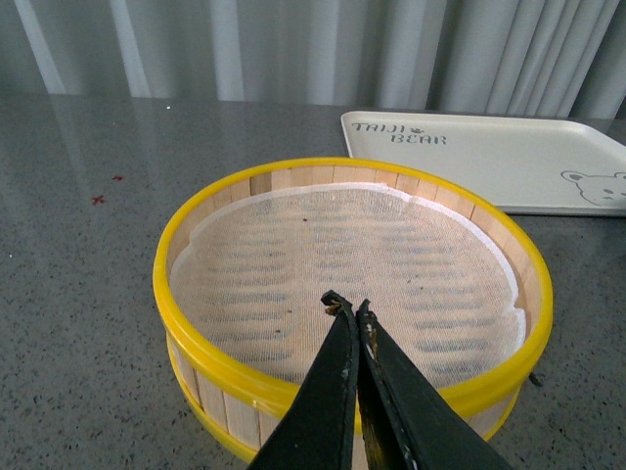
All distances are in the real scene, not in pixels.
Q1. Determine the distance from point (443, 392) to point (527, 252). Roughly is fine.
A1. 12 centimeters

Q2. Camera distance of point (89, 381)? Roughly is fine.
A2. 22 centimeters

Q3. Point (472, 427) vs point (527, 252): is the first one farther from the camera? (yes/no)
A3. no

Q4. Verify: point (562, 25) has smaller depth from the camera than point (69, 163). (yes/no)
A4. no

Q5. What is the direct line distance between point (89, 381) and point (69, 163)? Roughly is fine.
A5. 32 centimeters

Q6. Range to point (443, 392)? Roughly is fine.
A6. 15 centimeters

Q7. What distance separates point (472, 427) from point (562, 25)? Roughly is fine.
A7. 65 centimeters

